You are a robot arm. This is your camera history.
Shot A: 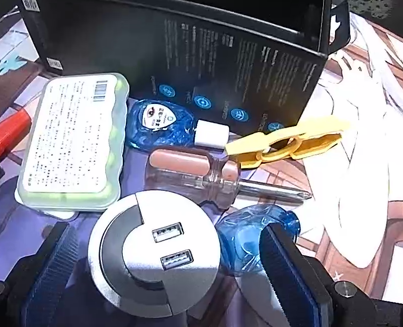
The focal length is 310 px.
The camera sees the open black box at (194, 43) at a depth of 5 inches.
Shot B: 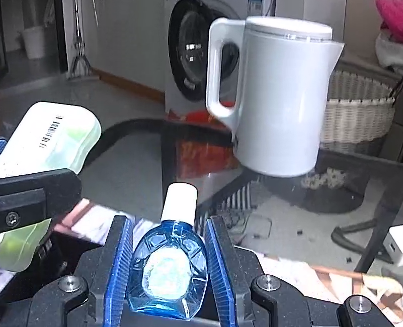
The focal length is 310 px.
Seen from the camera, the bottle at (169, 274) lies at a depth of 4 inches.
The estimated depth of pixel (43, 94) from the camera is 82 inches.
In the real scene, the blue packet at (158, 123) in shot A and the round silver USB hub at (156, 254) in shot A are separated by 3 inches, point to point.
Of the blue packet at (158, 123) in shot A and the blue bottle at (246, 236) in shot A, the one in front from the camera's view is the blue bottle.
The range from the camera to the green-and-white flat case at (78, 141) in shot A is 6 inches.
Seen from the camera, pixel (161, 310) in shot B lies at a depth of 4 inches.
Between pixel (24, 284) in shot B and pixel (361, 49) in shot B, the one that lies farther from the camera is pixel (361, 49) in shot B.
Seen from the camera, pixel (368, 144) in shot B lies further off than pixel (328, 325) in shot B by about 34 inches.
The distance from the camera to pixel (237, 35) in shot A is 5 inches.
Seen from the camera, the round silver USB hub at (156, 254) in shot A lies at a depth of 5 inches.
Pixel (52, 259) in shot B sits 9 inches from the camera.
